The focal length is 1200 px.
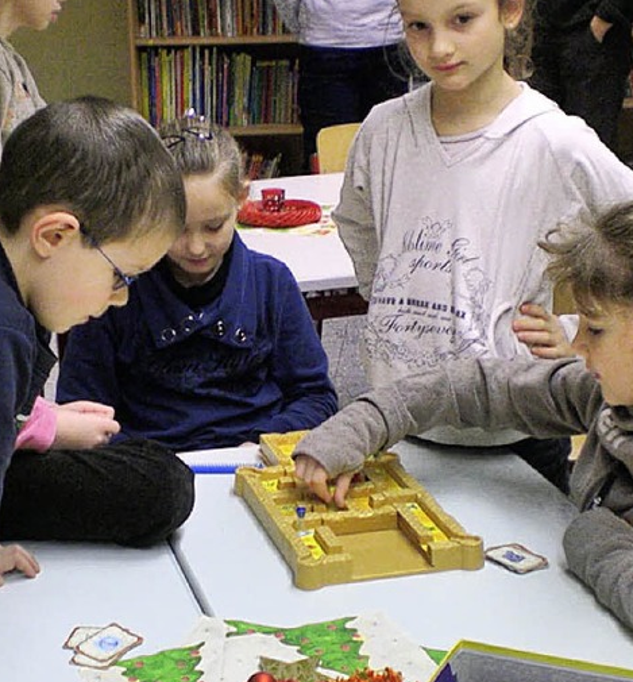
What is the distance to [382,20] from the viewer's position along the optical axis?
14.1 ft

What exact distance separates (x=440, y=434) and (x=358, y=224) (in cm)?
46

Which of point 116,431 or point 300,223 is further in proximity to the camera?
point 300,223

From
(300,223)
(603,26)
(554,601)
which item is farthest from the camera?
(603,26)

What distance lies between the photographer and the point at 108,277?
1.19 m

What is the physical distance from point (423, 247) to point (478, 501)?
434 mm

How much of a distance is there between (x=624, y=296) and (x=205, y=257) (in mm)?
787

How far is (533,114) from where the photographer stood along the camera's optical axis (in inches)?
69.0

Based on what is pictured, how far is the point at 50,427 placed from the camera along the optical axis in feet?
4.85

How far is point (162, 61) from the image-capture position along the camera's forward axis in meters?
5.34

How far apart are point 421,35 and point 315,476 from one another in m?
0.68

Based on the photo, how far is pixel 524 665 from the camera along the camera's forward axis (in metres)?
1.07

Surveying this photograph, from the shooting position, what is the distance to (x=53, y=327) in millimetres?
1204

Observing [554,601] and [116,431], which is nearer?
[554,601]

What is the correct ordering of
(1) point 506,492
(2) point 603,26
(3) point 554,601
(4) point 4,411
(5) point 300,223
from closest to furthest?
(4) point 4,411 < (3) point 554,601 < (1) point 506,492 < (5) point 300,223 < (2) point 603,26

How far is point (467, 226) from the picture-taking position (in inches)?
68.8

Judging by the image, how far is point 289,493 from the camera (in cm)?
148

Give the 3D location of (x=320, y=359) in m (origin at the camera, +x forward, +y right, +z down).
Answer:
(2.02, 0.01, 0.03)

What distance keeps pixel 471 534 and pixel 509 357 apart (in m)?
0.40

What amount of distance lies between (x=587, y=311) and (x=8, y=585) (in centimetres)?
70

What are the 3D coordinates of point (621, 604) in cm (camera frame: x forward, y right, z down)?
(120, 30, 26)

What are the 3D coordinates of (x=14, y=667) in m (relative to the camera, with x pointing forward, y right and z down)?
(1.13, -0.29, 0.31)

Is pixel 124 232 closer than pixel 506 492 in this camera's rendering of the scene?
Yes
